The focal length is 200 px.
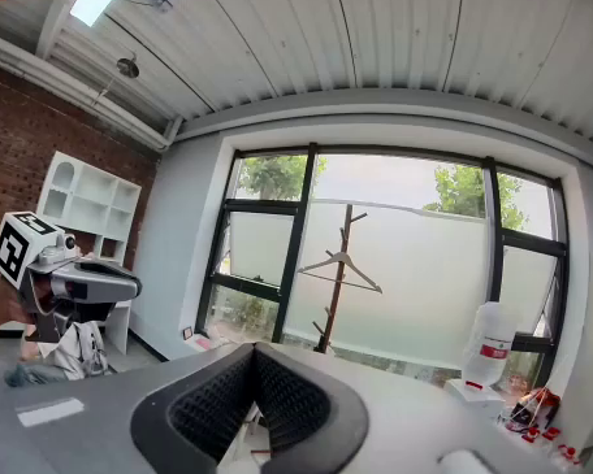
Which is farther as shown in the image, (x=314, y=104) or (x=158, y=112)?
(x=158, y=112)

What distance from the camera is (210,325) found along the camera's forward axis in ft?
6.420

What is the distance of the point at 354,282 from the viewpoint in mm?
1690

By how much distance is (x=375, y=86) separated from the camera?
1465 mm

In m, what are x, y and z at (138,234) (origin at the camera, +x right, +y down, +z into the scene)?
(-2.096, -0.050, 2.105)

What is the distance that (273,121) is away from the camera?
1818 mm

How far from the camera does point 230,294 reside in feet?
6.665

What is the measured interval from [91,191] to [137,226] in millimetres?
840

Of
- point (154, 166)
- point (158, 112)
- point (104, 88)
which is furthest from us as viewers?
point (154, 166)

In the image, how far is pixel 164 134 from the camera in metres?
2.027

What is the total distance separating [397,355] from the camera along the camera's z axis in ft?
4.770

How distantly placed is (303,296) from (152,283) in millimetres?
1730

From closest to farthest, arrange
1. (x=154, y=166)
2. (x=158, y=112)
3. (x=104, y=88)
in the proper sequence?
(x=104, y=88)
(x=158, y=112)
(x=154, y=166)

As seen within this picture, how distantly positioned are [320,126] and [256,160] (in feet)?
3.024

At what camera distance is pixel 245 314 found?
1.937 m

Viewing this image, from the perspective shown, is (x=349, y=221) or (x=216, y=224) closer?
(x=349, y=221)

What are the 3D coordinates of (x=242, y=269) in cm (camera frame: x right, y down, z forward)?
(-58.3, 35.8, 206.8)

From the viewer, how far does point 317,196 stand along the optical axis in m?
1.947

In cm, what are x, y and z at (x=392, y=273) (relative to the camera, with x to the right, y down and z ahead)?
(81.0, 29.8, 161.5)

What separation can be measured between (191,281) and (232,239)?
0.654 metres

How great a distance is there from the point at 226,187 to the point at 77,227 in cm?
168.7

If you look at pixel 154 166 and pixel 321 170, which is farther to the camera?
pixel 154 166

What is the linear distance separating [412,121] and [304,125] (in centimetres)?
93.1
